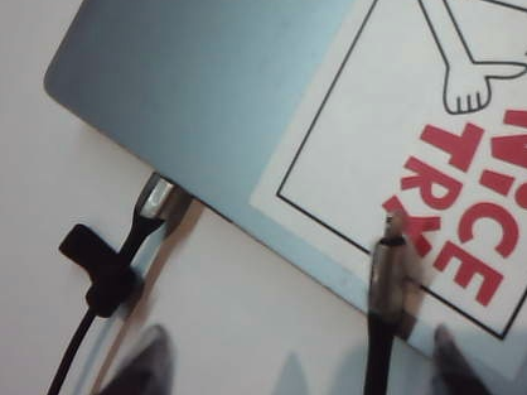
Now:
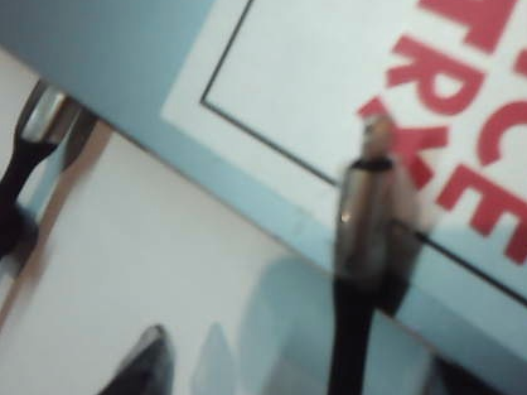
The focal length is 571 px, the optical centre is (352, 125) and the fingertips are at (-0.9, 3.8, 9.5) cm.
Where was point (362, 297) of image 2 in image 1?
[386, 327]
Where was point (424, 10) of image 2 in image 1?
[423, 142]
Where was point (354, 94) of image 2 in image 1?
[380, 193]
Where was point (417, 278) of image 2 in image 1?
[422, 315]
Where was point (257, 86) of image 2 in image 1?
[315, 186]
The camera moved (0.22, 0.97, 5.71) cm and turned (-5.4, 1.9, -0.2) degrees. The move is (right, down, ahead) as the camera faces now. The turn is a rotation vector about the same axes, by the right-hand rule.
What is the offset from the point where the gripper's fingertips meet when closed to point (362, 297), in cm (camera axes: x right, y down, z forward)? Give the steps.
Same point in image 1: (386, 327)
Lens distortion: small
With the camera's turn undone = (386, 327) rotated by (5.4, -1.9, 0.2) degrees = (366, 268)
Parallax in y = 268 - 297 = -29 px
Pixels from centre = 268 - 125 = 143 px
Depth = (focal length × move down - pixels from centre × move ahead) / parallax = (571 × 0.97 - 143 × 5.71) / (-29) = (553.87 - 816.53) / (-29) = -262.66 / (-29) = 9.1 cm
Right of the camera = (x - centre x) × depth / focal length = (362 - 352) × 9.1 / 571 = 0.2 cm
Down from the camera = (y - centre y) × depth / focal length = (297 - 125) × 9.1 / 571 = 2.7 cm
Offset = (right, down, depth) - fingertips = (0.2, 2.7, 9.1) - (-0.9, 3.8, 9.5) = (1.1, -1.1, -0.4) cm
Would closing now pinch that exact spot? maybe
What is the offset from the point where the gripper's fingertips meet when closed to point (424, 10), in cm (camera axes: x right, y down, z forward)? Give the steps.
Same point in image 1: (423, 142)
Lens distortion: small
With the camera's turn undone = (423, 142) rotated by (5.4, -1.9, 0.2) degrees = (404, 88)
Parallax in y = 88 - 10 = 78 px
Pixels from centre = 88 - 125 = -37 px
Depth = (focal length × move down - pixels from centre × move ahead) / parallax = (571 × 0.97 - (-37) × 5.71) / 78 = (553.87 - (-211.27)) / 78 = 765.14 / 78 = 9.8 cm
Right of the camera = (x - centre x) × depth / focal length = (424 - 352) × 9.8 / 571 = 1.2 cm
Down from the camera = (y - centre y) × depth / focal length = (10 - 125) × 9.8 / 571 = -2.0 cm
Offset = (right, down, depth) - fingertips = (1.2, -2.0, 9.8) - (-0.9, 3.8, 9.5) = (2.1, -5.8, 0.3) cm
Would closing now pinch that exact spot? no
